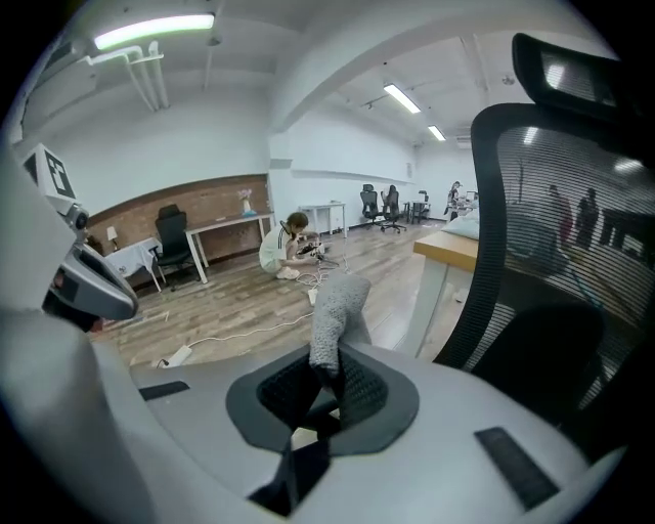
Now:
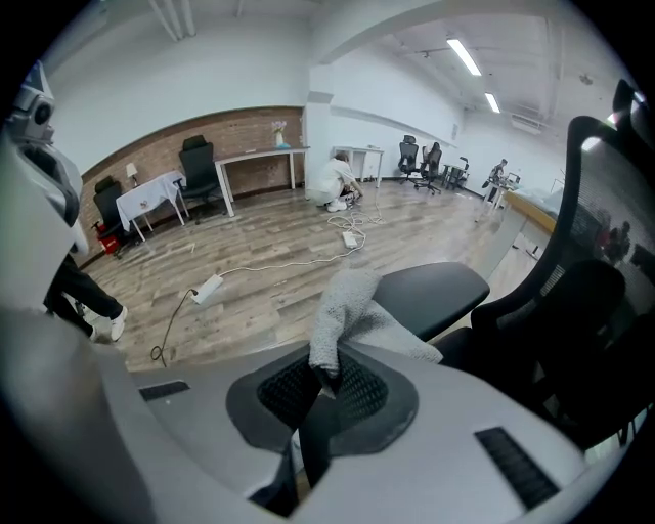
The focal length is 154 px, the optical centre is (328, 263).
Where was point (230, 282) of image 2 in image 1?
[198, 353]
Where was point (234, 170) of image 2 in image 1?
[207, 237]
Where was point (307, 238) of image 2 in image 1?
[273, 302]
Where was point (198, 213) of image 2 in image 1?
[173, 279]
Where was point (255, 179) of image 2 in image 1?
[228, 244]
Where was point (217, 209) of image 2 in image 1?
[191, 275]
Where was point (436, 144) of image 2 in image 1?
[392, 187]
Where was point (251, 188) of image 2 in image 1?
[224, 253]
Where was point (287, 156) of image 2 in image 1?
[255, 221]
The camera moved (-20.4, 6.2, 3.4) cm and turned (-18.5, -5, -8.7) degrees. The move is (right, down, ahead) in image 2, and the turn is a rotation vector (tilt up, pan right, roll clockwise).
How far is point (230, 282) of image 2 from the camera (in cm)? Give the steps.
Match in image 1: (198, 353)
Lens distortion: too large to triangulate
Depth ≈ 98.4 cm
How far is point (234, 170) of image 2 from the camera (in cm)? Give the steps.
Match in image 1: (207, 237)
Lens distortion: too large to triangulate
Depth ≈ 202.4 cm
